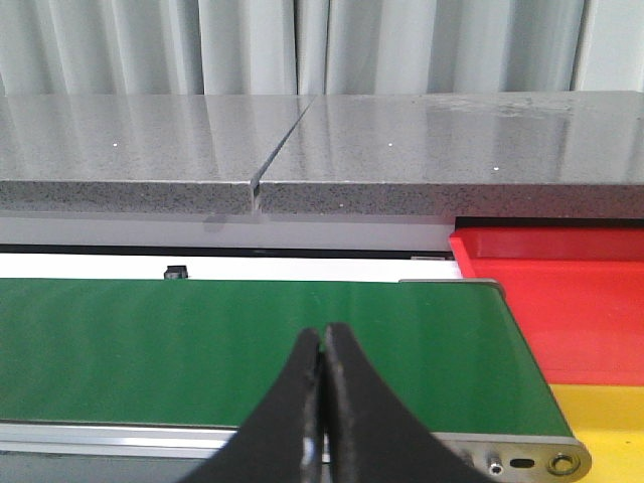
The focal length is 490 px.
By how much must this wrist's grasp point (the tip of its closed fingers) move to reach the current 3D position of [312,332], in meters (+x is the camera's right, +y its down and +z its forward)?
(-0.004, -0.009, -0.008)

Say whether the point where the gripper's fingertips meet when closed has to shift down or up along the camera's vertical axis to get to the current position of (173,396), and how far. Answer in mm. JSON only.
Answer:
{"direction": "down", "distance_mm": 61}

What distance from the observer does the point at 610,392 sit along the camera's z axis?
327 mm

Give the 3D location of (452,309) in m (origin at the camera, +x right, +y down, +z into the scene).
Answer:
(0.093, 0.056, 0.348)

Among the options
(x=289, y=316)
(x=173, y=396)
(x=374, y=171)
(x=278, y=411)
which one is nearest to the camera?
(x=278, y=411)

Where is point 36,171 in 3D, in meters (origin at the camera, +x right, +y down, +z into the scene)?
(-0.337, -0.070, 0.597)

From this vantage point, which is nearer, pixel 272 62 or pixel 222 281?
pixel 222 281

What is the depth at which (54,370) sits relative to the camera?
30.0 cm

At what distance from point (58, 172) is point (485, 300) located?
501mm

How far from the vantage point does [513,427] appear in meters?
0.251

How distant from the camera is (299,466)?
0.063 meters

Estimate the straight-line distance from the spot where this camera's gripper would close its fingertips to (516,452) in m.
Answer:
0.175

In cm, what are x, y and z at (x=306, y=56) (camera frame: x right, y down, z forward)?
(-2.9, -38.7, 111.2)

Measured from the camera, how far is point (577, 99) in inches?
37.79

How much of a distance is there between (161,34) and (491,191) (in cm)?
92.9

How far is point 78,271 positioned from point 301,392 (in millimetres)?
559

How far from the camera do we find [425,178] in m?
0.534

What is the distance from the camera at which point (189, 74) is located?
116.7 cm

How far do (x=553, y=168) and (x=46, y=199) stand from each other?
573 millimetres

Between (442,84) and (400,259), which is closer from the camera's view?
(400,259)

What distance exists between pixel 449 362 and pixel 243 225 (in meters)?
0.333

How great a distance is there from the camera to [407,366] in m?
0.295

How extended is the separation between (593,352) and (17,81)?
1357 mm

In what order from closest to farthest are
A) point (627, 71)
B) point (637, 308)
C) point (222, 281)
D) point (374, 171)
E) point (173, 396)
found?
point (173, 396) < point (222, 281) < point (637, 308) < point (374, 171) < point (627, 71)

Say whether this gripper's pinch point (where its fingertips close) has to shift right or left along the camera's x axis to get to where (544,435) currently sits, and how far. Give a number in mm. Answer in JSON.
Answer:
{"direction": "right", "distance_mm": 108}

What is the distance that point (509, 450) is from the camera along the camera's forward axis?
0.244 m

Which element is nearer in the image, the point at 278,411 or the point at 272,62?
the point at 278,411
